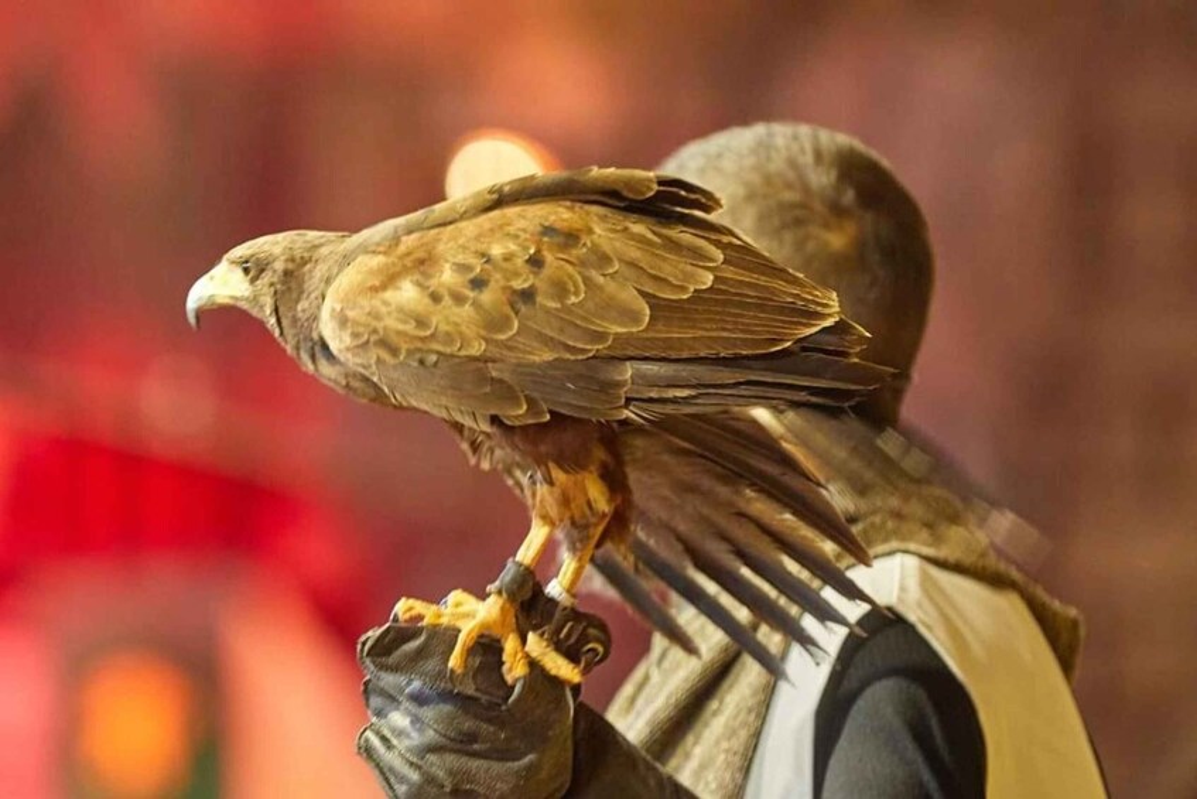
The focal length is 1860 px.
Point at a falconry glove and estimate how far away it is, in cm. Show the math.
Pixel: (493, 721)
Opposite edges: (366, 690), (688, 792)
Apparent size = sqrt((688 - 366)**2 + (792 - 690)**2) = 338 px
Actual size ~ 21.0 cm
Distance = focal length * actual size / apparent size = 1860 * 21.0 / 338 = 115.6 cm
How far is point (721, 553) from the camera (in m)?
1.245
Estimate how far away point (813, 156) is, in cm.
136.4
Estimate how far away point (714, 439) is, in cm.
117.3
